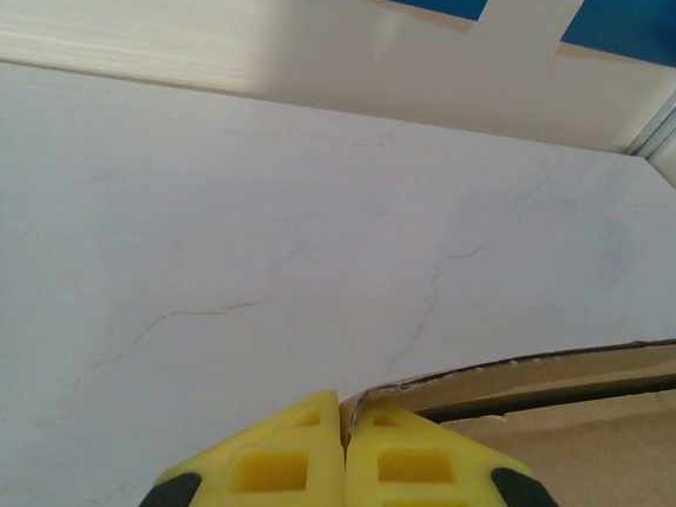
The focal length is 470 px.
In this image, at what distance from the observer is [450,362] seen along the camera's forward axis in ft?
1.135

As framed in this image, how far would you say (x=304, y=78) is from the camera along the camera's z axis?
52.9 cm

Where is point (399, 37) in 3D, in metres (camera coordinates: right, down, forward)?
(0.069, -0.244, 0.518)

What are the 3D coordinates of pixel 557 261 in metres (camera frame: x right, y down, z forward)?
(0.224, 0.008, 0.471)

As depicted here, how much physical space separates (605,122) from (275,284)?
612 millimetres

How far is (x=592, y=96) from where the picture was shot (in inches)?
25.64

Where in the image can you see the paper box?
[598, 409]

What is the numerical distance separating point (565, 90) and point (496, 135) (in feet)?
0.352

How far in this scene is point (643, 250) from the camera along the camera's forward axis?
53.5cm

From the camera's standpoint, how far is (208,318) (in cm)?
31.3

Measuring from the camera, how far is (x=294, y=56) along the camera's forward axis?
0.506m

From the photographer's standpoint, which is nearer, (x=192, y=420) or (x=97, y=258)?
(x=192, y=420)

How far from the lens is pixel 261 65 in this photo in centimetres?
50.5

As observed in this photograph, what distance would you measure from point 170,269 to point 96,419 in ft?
0.372

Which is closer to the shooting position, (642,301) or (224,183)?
(224,183)

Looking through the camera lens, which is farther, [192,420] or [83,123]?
[83,123]

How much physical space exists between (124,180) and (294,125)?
0.196 meters

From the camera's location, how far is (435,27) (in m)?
0.520
